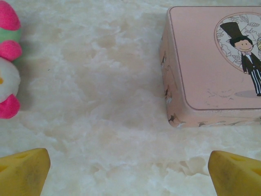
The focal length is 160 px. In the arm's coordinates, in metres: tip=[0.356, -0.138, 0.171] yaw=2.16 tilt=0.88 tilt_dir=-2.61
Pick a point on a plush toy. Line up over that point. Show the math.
Plush toy: pixel (8, 61)
Going straight down, the gripper lands at: (121, 166)
Offset right in the picture ≈ -0.187 m
Offset up in the picture ≈ 0.152 m
Picture right, in the arm's axes = (cos(yaw), sin(yaw)) = (cos(2.16), sin(2.16)) = (-0.556, 0.831)
Picture up, in the arm's axes = (-sin(yaw), cos(yaw)) = (-0.831, -0.556)
Move = offset right × picture right + offset up × picture up = -0.187 × (-0.556, 0.831) + 0.152 × (-0.831, -0.556) = (-0.022, -0.240) m
Target = tip + move = (0.356, -0.138) + (-0.022, -0.240) = (0.334, -0.378) m
Distance to move = √((-0.022)² + (-0.240)²) = 0.241 m
Lined up before moving (within 0.02 m)? 0.241 ≥ 0.02, so no
